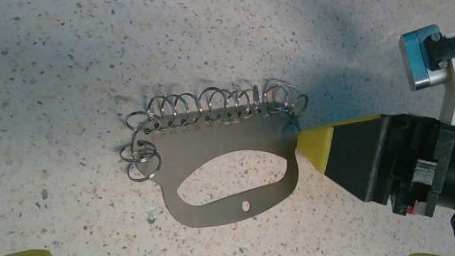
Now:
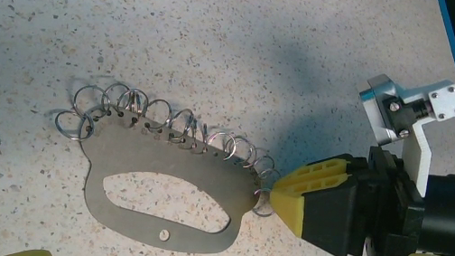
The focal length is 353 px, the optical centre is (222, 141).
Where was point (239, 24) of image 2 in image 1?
[291, 74]
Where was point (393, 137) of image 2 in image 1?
moved
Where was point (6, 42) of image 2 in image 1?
[62, 92]
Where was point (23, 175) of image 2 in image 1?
[66, 231]
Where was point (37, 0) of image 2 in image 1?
[95, 49]
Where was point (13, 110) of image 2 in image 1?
[63, 162]
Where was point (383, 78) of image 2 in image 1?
moved
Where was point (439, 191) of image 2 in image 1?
moved
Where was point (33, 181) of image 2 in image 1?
[76, 237]
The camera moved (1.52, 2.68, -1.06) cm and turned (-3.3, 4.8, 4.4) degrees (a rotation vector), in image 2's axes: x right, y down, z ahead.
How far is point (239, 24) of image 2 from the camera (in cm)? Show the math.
Same point in image 1: (291, 74)
Lens distortion: small
Corrected for the turn = (291, 74) rotated by (3.3, -4.8, -4.4) degrees = (255, 50)
Disparity in y = 50 - 24 = 26 px
Pixels from centre = 50 - 141 = -91 px
Depth = (focal length · move down - pixels from centre · move ahead) / disparity = (353 · 2.68 - (-91) · (-1.06)) / 26 = (946.04 - 96.46) / 26 = 849.58 / 26 = 32.7 cm
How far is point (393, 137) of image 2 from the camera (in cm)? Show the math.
Same point in image 1: it moved, so can't triangulate
Depth ≈ 22.9 cm
